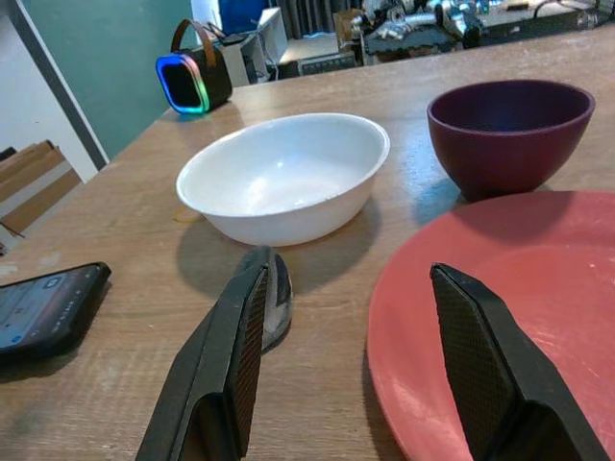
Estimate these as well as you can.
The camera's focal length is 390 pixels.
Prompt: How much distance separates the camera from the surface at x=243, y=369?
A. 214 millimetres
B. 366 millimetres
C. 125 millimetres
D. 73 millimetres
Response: D

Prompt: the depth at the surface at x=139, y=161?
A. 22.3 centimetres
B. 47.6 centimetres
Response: B

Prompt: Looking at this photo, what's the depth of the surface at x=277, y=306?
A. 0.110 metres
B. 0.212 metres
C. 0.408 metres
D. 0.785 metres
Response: B

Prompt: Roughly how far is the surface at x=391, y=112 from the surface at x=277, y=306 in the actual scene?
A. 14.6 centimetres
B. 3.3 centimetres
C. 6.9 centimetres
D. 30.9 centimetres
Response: D

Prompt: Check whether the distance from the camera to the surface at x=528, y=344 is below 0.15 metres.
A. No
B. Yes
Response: B

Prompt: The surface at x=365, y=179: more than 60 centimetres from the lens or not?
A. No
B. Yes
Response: A

